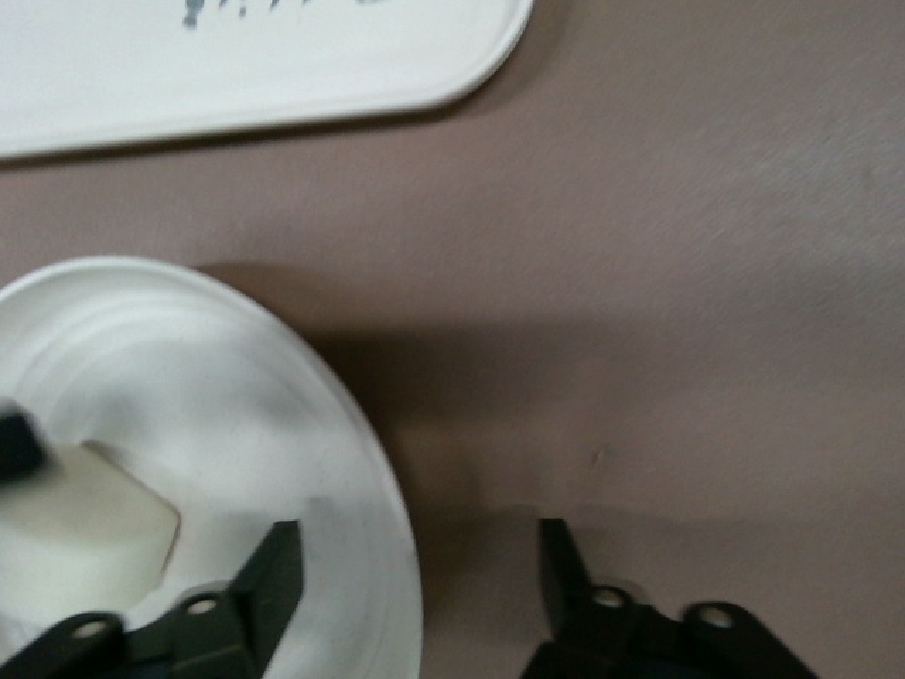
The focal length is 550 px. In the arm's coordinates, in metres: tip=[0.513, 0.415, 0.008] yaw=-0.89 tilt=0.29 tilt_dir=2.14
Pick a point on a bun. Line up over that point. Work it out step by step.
Bun: pixel (85, 531)
Where the gripper would land: (431, 526)
Gap right in the picture ≈ -0.099 m
Gap up in the picture ≈ 0.003 m
Picture right, in the arm's axes = (cos(yaw), sin(yaw)) = (cos(-0.89), sin(-0.89)) = (0.629, -0.777)
Picture up, in the arm's axes = (-sin(yaw), cos(yaw)) = (0.777, 0.629)
Move = gap right × picture right + gap up × picture up = -0.099 × (0.629, -0.777) + 0.003 × (0.777, 0.629) = (-0.060, 0.079) m
Goal = tip + move = (0.513, 0.415) + (-0.060, 0.079) = (0.453, 0.494) m
Length of the move = √((-0.060)² + 0.079²) = 0.099 m
Lined up already (within 0.02 m)? 0.099 ≥ 0.02, so no
